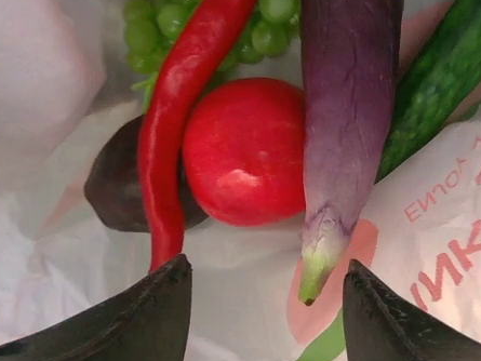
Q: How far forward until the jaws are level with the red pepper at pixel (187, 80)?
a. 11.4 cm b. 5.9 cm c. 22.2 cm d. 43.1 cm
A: a. 11.4 cm
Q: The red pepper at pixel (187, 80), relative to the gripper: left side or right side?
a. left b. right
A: a. left
